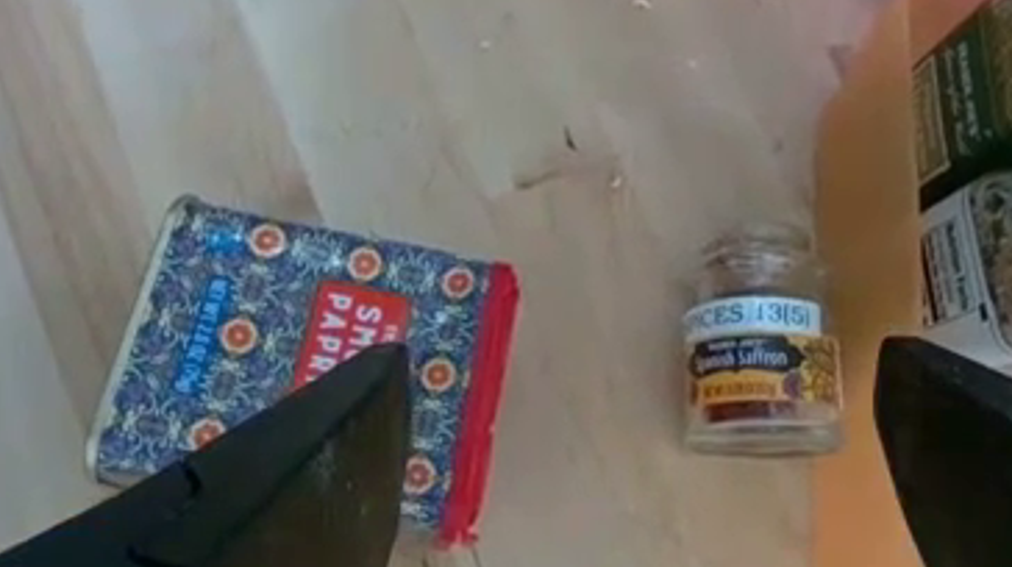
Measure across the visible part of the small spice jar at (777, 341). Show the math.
Physical span ≈ 3.9 cm
Opposite edges: (685, 344), (835, 340)
Span in the image = √((835 − 685)² + (344 − 340)²) = 150 px
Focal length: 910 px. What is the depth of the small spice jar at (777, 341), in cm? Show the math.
Distance from the camera = focal length × physical span ÷ span in the image = 910 × 3.9 ÷ 150 = 23.7 cm
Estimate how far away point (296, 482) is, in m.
0.073
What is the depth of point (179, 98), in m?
0.260
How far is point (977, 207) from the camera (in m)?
0.212
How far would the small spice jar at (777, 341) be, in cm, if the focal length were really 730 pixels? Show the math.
Distance from the camera = focal length × physical span ÷ span in the image = 730 × 3.9 ÷ 150 = 19.0 cm
